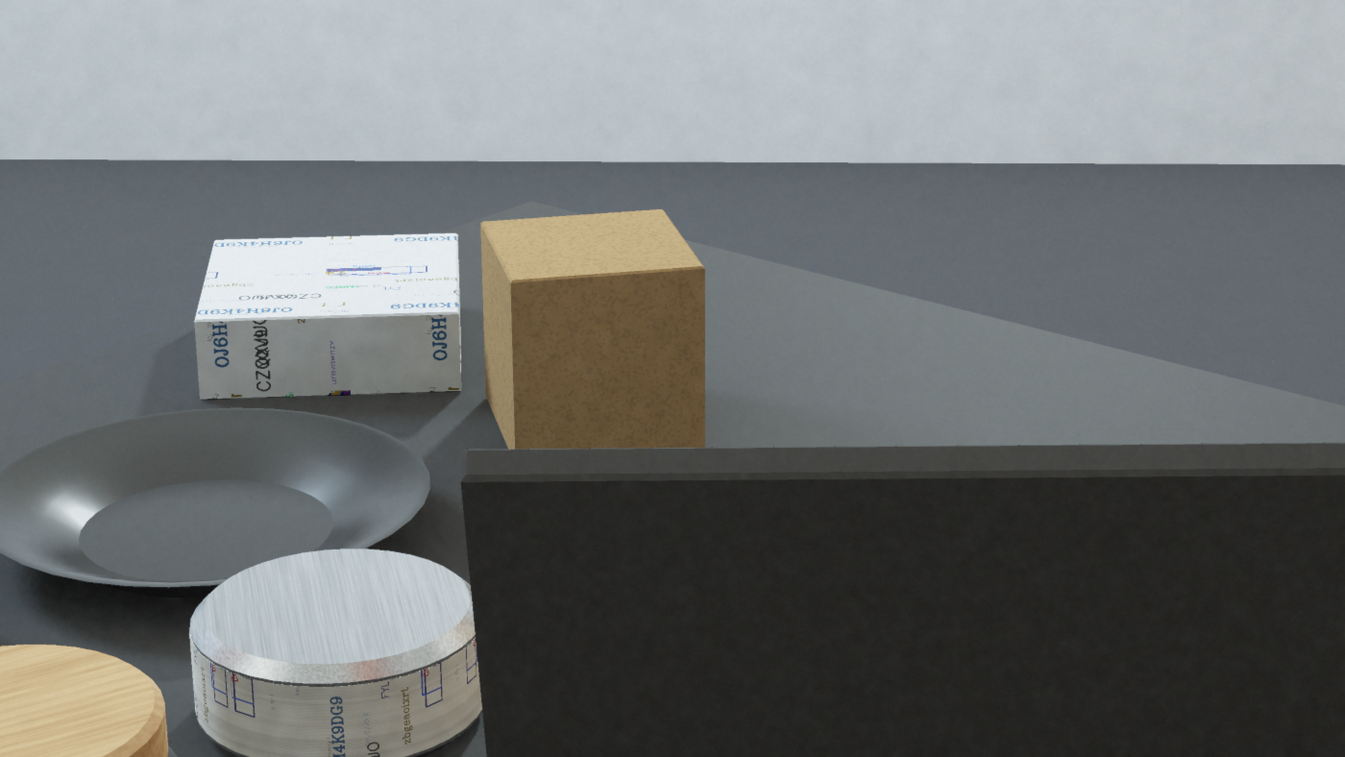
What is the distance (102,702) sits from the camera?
601 mm

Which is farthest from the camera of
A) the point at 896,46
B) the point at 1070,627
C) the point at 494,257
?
the point at 896,46

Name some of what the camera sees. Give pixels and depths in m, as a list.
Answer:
- plate (204, 497): 0.951 m

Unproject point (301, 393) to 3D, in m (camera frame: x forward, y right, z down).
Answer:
(1.049, -0.141, 0.006)

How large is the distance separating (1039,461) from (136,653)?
15.88 inches

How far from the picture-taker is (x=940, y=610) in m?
0.56

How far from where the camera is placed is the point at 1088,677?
579 mm

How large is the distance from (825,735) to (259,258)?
1.836 ft

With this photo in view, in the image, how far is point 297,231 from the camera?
3.97 metres

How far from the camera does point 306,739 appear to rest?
768 mm

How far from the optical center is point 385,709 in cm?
76.8

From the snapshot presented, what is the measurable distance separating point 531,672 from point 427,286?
20.02 inches

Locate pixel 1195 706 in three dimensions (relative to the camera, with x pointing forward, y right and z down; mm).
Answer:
(588, 111, 70)

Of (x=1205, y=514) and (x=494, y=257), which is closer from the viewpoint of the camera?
(x=1205, y=514)

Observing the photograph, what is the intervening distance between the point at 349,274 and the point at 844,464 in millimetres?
583

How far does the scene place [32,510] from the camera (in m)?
0.92

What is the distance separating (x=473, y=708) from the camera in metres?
0.80

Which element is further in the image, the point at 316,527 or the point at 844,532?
the point at 316,527
